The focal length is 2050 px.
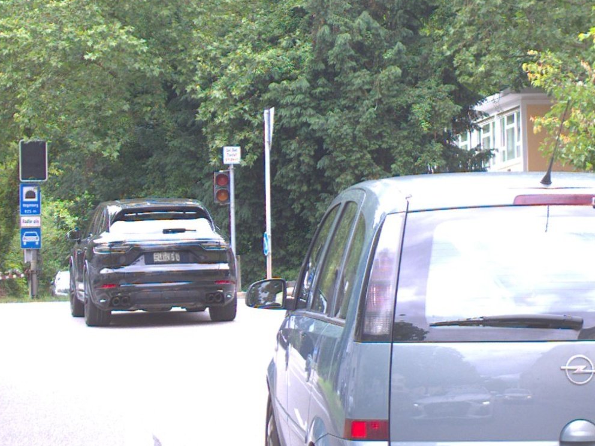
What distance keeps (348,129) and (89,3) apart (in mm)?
6871

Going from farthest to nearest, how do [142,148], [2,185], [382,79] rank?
[2,185]
[142,148]
[382,79]

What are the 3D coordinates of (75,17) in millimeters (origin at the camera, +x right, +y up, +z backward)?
(-5356, 4943, -49511)

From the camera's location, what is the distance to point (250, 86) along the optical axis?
48.9m

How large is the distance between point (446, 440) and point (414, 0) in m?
42.4

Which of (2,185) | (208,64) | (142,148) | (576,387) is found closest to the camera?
(576,387)

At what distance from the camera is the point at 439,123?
47.1 meters

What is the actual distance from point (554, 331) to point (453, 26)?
4250 centimetres

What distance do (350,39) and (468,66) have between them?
117 inches

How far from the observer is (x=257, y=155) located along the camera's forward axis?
48.9 metres

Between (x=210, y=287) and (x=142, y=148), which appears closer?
(x=210, y=287)

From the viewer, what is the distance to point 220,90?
49.5 meters

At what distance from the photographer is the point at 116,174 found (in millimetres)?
54310

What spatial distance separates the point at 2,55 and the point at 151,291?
3213 cm

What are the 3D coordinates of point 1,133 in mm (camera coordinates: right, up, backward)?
(-8223, 2458, -56999)

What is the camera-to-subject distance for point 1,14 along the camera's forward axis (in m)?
55.3

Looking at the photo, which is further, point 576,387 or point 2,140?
point 2,140

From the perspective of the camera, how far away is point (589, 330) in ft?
21.7

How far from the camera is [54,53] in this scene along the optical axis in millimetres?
49235

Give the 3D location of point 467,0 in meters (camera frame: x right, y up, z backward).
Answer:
(4.05, 5.28, -48.99)

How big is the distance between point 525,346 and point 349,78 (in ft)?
139

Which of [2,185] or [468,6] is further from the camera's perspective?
[2,185]

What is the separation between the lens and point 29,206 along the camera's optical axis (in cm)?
6494
